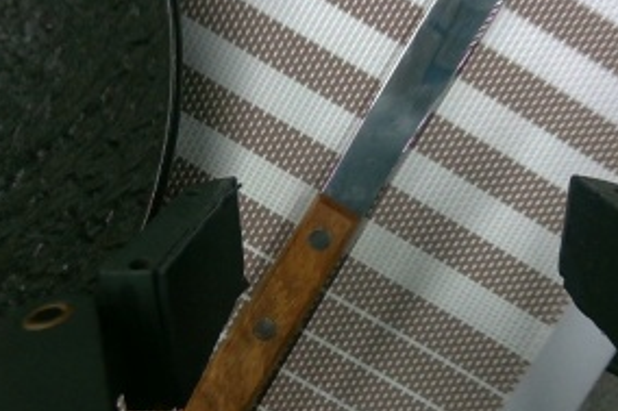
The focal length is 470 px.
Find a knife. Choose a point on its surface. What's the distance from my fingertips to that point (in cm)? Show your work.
Where the fingertips would meet: at (408, 199), depth ≈ 11.2 cm
Knife: at (268, 322), depth ≈ 12.3 cm
Ahead = object depth − fingertip depth = 12.3 − 11.2 = 1.1 cm
Right of the fingertips ≈ -3.5 cm
Down from the fingertips ≈ 3.3 cm
Distance = √(ahead² + right² + down²) = √(1.1² + (-3.5)² + 3.3²) = 4.9 cm
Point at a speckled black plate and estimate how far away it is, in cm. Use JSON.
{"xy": [44, 46], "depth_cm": 12.0}
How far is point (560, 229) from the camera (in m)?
0.129
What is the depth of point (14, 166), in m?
0.122
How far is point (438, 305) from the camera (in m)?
0.130
